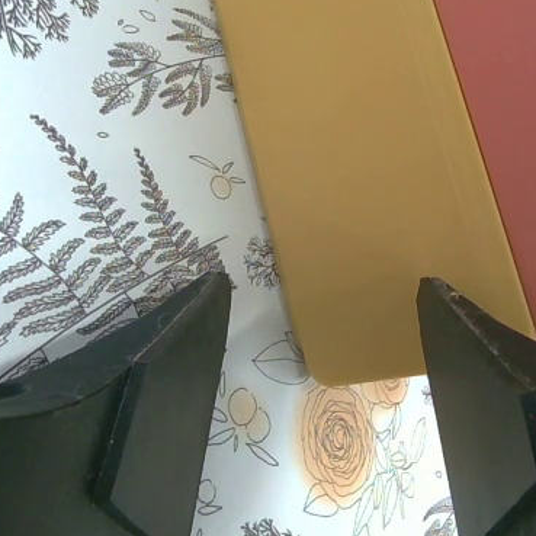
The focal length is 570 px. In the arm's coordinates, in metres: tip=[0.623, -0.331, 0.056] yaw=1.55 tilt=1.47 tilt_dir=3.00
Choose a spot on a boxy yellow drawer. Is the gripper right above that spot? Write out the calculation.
Boxy yellow drawer: at (339, 156)
Where the gripper would land: (233, 317)
Offset right in the picture ≈ 0.000 m
Offset up in the picture ≈ 0.040 m
Picture right, in the arm's axes = (cos(yaw), sin(yaw)) = (cos(1.55), sin(1.55)) = (0.021, 1.000)
Picture up, in the arm's axes = (-sin(yaw), cos(yaw)) = (-1.000, 0.021)
Move = offset right * picture right + offset up * picture up = 0.000 * (0.021, 1.000) + 0.040 * (-1.000, 0.021) = (-0.040, 0.001) m
New position = tip + move = (0.623, -0.331) + (-0.040, 0.001) = (0.583, -0.330) m
Length of the move = sqrt((-0.040)^2 + 0.001^2) = 0.040 m
Lined up (within 0.02 m)? 0.040 >= 0.02, so no
